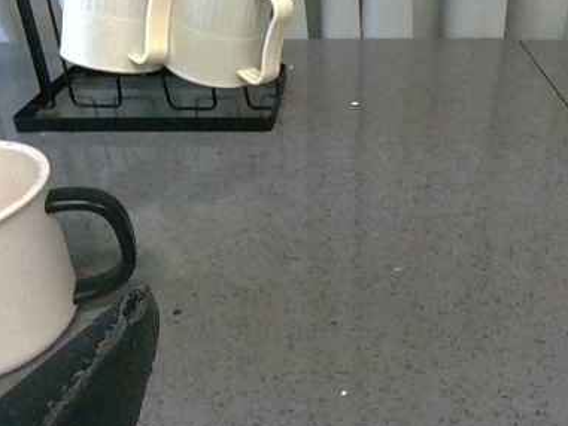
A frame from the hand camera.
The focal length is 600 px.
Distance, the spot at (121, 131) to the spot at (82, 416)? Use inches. 18.2 in
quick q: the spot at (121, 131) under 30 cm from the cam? nope
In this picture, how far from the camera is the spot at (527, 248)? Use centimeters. 35.8 cm
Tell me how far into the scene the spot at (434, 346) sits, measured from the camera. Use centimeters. 30.0 cm
